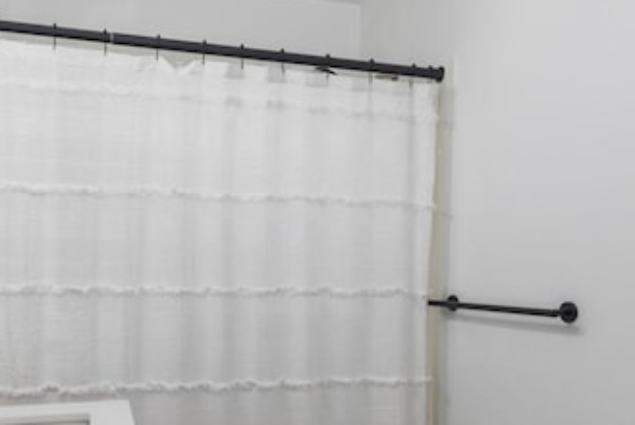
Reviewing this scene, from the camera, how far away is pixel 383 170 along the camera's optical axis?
1.91 m

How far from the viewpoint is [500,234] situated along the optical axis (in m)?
1.72

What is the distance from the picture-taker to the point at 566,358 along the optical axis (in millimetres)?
1462

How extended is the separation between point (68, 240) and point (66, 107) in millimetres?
387

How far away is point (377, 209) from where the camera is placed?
188 centimetres

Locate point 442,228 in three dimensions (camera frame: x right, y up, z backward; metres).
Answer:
(0.42, -0.07, -2.00)

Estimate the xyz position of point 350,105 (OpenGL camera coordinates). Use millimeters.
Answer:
(93, 338, -1886)

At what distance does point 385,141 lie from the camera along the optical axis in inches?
75.7

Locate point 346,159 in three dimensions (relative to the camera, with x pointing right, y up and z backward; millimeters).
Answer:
(83, 164, -1863)

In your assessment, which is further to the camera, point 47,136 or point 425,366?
point 425,366

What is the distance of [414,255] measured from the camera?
1907mm

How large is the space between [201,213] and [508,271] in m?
0.92

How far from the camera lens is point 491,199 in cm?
178

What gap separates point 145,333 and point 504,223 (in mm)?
1105

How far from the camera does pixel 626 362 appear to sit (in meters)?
1.32

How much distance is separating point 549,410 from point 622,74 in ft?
2.72

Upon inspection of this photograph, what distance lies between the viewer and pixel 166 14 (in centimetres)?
235

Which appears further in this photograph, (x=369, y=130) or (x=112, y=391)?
(x=369, y=130)

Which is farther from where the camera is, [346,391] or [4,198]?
[346,391]

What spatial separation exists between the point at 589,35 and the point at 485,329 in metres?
0.83

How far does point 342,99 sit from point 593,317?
97 centimetres
